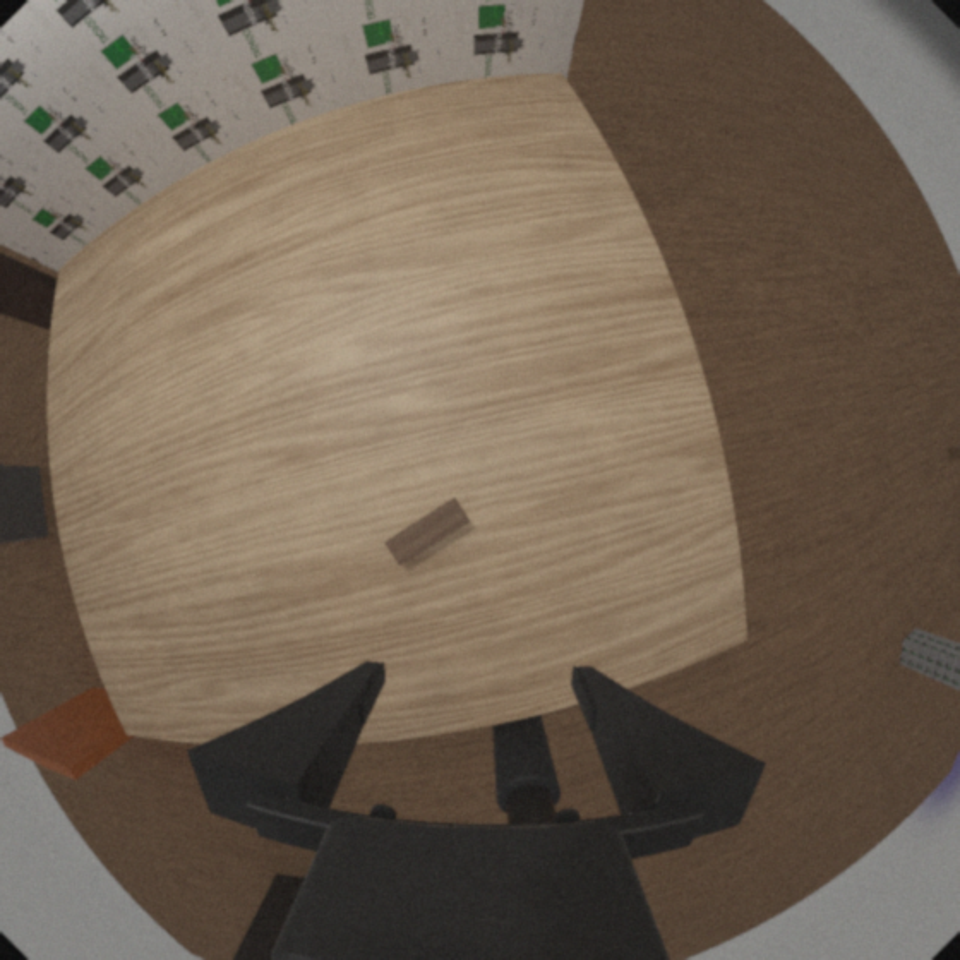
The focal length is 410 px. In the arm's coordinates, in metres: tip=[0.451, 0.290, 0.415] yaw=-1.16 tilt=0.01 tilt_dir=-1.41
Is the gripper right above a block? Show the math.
Block: at (427, 532)
Going straight down, the gripper lands at: (479, 543)
Gap right in the picture ~ -0.056 m
Gap up in the picture ~ 0.015 m
Picture right, in the arm's axes = (cos(yaw), sin(yaw)) = (cos(-1.16), sin(-1.16)) = (0.399, -0.917)
Picture up, in the arm's axes = (-sin(yaw), cos(yaw)) = (0.917, 0.399)
Move = gap right * picture right + gap up * picture up = -0.056 * (0.399, -0.917) + 0.015 * (0.917, 0.399) = (-0.009, 0.057) m
New position = tip + move = (0.451, 0.290) + (-0.009, 0.057) = (0.442, 0.347) m
Distance to move = sqrt((-0.009)**2 + 0.057**2) = 0.058 m
Lined up (within 0.02 m)? 0.058 >= 0.02, so no
